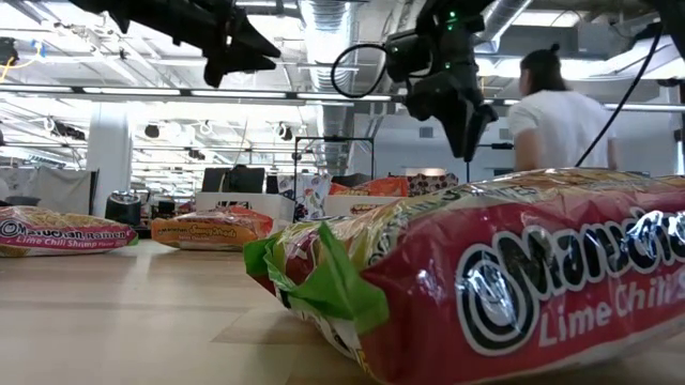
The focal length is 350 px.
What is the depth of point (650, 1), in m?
0.447
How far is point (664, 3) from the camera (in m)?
0.427
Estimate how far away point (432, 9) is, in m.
0.523
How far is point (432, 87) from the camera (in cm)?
45.3
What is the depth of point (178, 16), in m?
0.470
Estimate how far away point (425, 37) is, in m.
0.546
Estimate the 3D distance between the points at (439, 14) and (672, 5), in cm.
27.8
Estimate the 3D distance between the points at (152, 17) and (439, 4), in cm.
40.3
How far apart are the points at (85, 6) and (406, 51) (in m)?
0.450
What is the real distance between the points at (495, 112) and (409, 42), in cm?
17.7
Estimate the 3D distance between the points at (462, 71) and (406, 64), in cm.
9.2
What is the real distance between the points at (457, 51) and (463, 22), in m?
0.049
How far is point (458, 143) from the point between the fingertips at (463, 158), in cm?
3.1
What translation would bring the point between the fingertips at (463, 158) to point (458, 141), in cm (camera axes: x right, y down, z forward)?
-1.5, -2.2, -2.0
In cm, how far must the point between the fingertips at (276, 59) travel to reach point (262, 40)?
3.7
